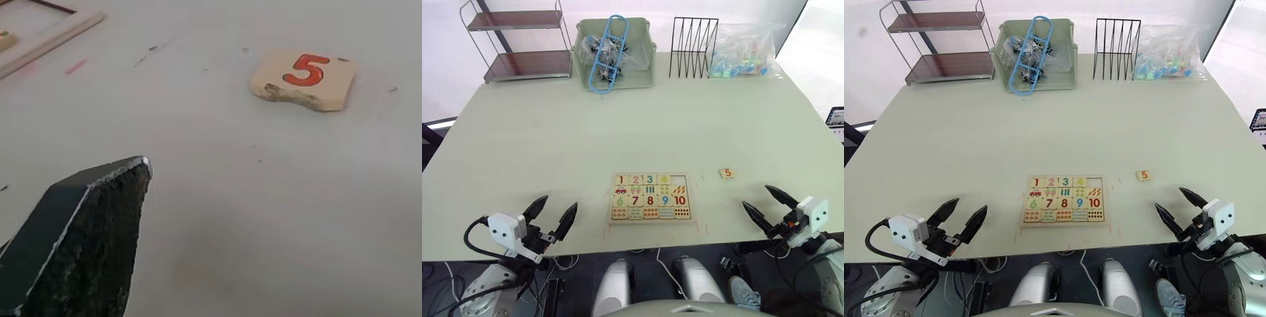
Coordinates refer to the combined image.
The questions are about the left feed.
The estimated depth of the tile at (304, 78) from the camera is 0.167 meters.
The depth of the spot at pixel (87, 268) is 0.073 meters.
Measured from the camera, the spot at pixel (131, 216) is 0.093 meters away.
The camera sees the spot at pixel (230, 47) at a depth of 0.193 meters.
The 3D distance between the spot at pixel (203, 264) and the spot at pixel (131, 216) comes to 0.032 meters.
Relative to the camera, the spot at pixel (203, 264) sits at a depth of 0.117 meters.
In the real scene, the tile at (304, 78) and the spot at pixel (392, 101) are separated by 0.033 meters, point to point.
